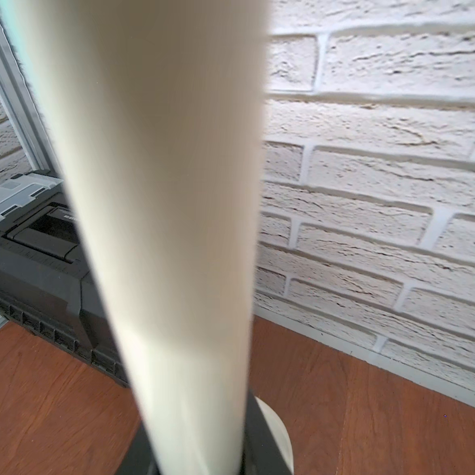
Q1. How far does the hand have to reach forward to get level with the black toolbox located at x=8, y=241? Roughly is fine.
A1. 23 centimeters

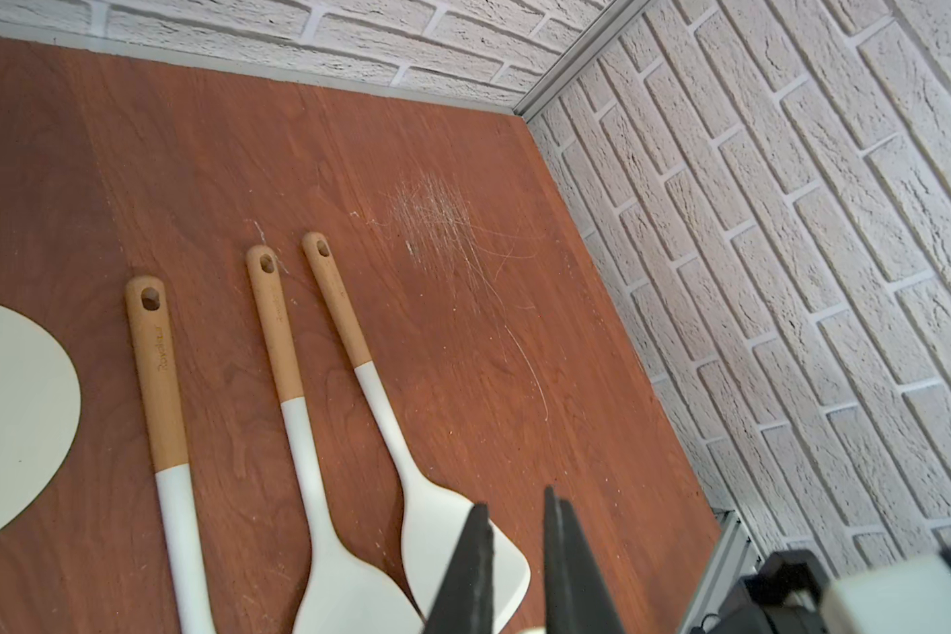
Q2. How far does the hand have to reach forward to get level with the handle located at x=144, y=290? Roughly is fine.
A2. 21 centimeters

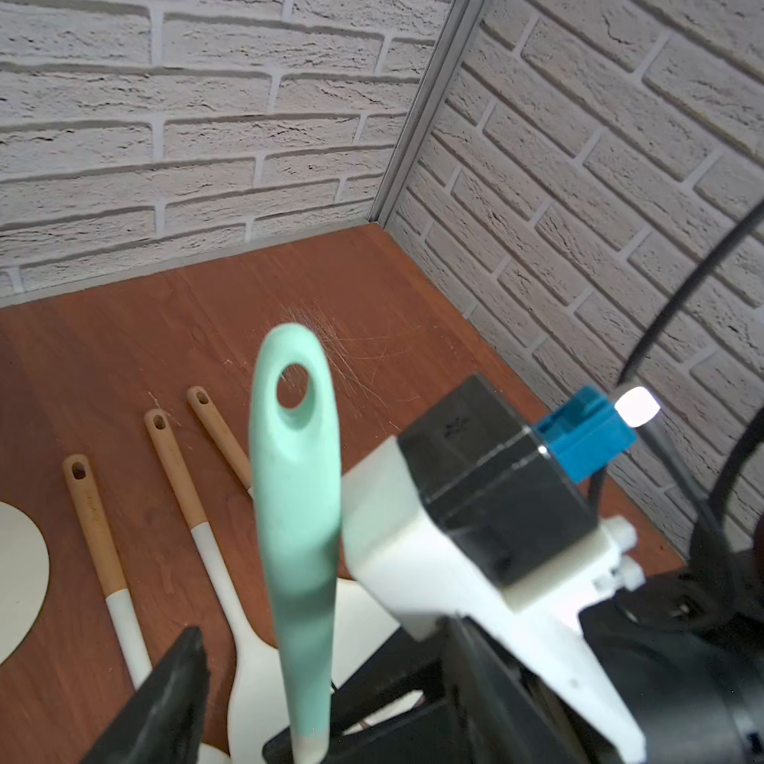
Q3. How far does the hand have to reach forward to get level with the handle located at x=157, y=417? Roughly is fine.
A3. 32 centimeters

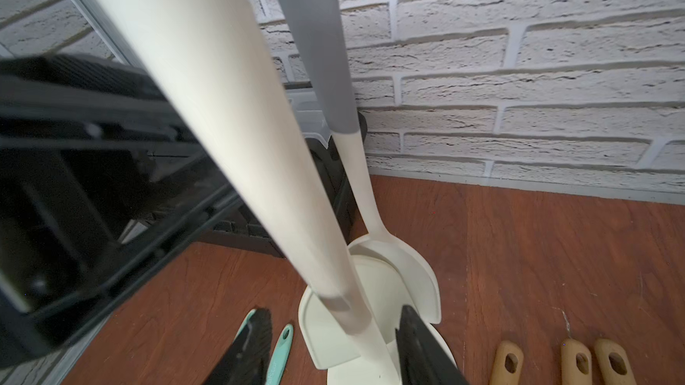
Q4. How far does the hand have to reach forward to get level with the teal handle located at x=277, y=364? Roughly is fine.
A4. 12 centimeters

